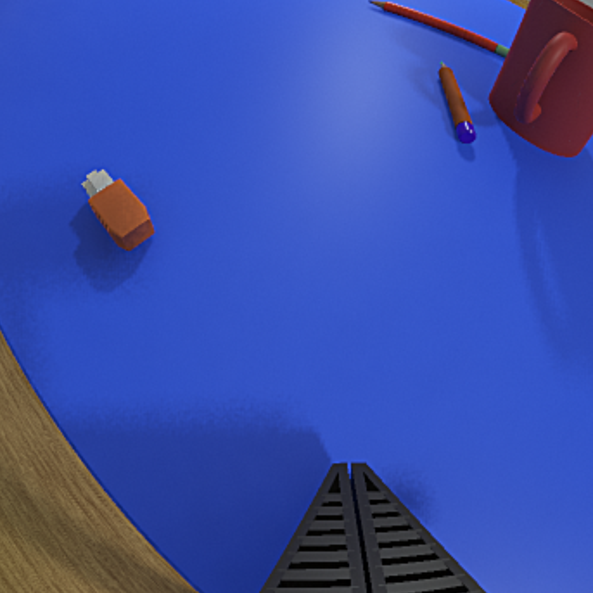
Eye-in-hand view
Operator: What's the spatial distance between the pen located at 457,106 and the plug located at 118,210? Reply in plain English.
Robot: About 18.0 centimeters, straight-line.
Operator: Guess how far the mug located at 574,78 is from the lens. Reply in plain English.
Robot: Roughly 14.8 centimeters.
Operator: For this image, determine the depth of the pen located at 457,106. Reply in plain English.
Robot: Looks like 19.0 centimeters.
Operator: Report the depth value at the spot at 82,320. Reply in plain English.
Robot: Its depth is about 13.0 centimeters.
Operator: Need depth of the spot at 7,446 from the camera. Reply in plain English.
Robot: Maybe 76.8 centimeters.
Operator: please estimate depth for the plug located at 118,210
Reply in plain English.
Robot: The camera is 14.0 centimeters from the plug located at 118,210.
